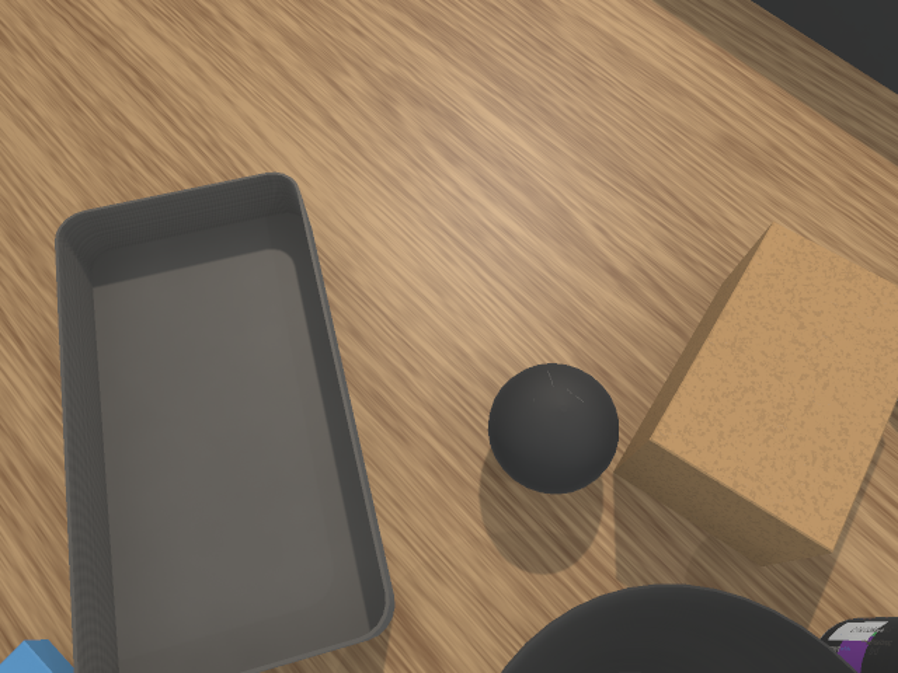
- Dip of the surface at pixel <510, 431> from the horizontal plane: 52°
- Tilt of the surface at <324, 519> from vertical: 90°
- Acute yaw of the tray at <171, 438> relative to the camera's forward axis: 17°
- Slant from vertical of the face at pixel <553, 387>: 69°
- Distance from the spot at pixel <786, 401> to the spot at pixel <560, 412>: 11 centimeters
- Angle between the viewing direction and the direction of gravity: 24°
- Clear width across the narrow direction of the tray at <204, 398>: 14 centimeters
